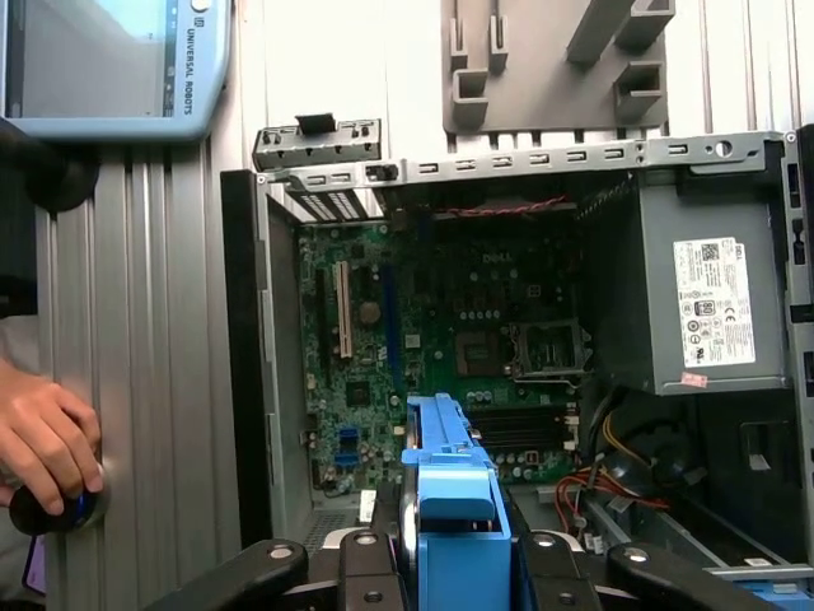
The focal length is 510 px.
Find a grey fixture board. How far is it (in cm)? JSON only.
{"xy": [529, 64], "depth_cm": 46.7}
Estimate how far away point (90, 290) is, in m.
0.492
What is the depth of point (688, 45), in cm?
46.7
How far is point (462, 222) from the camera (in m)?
0.445
